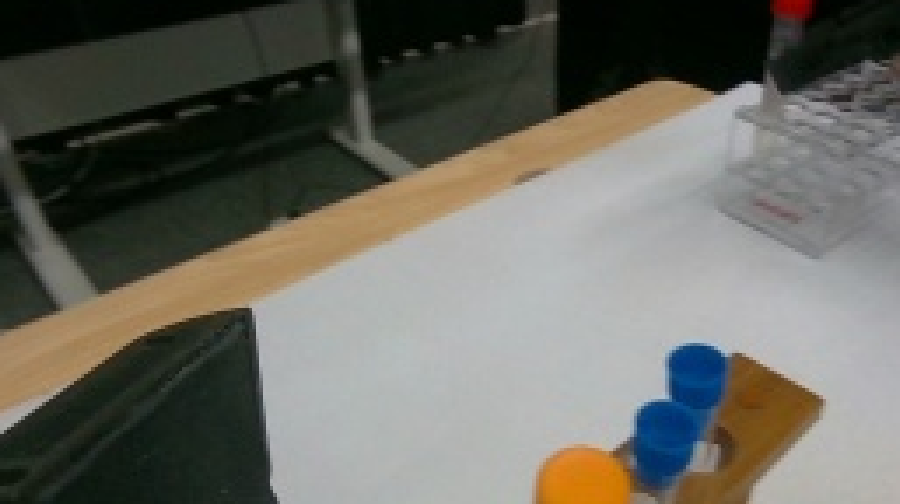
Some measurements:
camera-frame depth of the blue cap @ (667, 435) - 18.4 cm.
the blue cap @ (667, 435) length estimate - 2.0 cm.
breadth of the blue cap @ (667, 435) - 1.4 cm.
